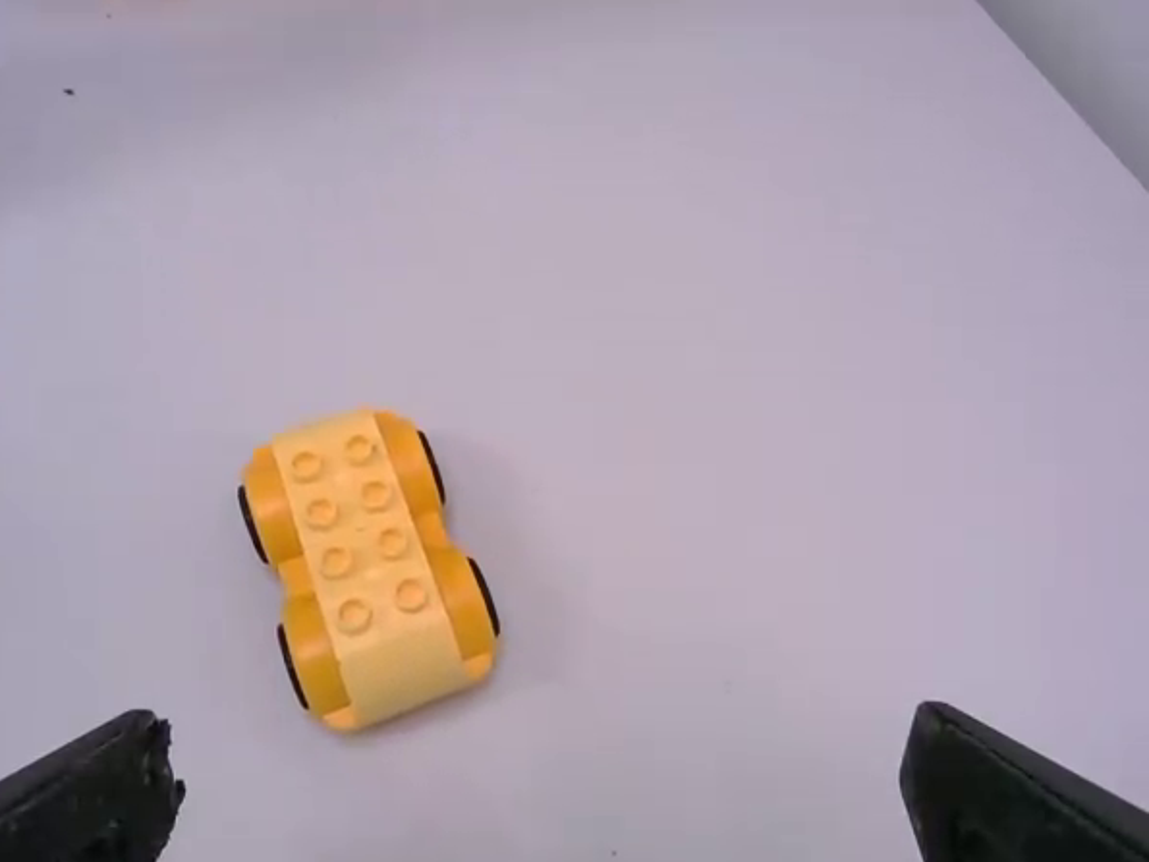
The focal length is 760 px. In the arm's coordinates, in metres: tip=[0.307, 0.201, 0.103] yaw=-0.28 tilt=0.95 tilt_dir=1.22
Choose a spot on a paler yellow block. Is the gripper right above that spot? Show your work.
Paler yellow block: at (391, 629)
Spot straight below the gripper: (493, 824)
Gap right in the image ≈ -0.029 m
Gap up in the image ≈ 0.045 m
Image right, in the arm's axes = (cos(yaw), sin(yaw)) = (cos(-0.28), sin(-0.28)) = (0.961, -0.276)
Image up, in the arm's axes = (-sin(yaw), cos(yaw)) = (0.276, 0.961)
Move = gap right · image right + gap up · image up = -0.029 · (0.961, -0.276) + 0.045 · (0.276, 0.961) = (-0.015, 0.051) m
Goal = tip + move = (0.307, 0.201) + (-0.015, 0.051) = (0.292, 0.252) m
Distance to move = √((-0.015)² + 0.051²) = 0.053 m
Lined up (within 0.02 m)? 0.053 ≥ 0.02, so no
